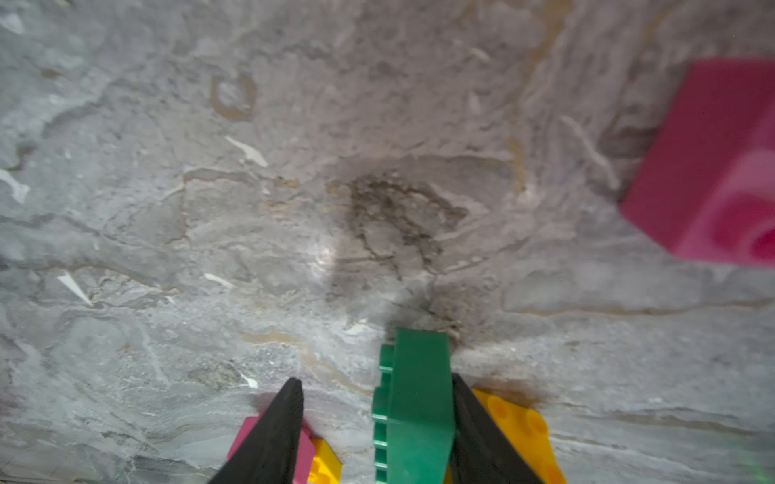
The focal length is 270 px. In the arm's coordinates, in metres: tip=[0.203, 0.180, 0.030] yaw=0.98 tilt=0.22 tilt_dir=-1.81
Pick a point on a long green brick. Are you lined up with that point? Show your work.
Long green brick: at (419, 398)
Spot straight below the gripper: (375, 345)
Error right in the picture ≈ 0.018 m
Error up in the picture ≈ 0.011 m, ignoring height (the point only appears below the landing spot because of the viewpoint)
Picture right, in the arm's axes = (cos(yaw), sin(yaw)) = (cos(0.98), sin(0.98)) = (0.557, 0.830)
Picture up, in the arm's axes = (-sin(yaw), cos(yaw)) = (-0.830, 0.557)
Move = error right × picture right + error up × picture up = 0.018 × (0.557, 0.830) + 0.011 × (-0.830, 0.557) = (0.001, 0.021) m
Target = tip + move = (0.203, 0.180) + (0.001, 0.021) = (0.204, 0.201) m
Length of the move = √(0.001² + 0.021²) = 0.021 m
Lined up (within 0.02 m)? 0.021 ≥ 0.02, so no
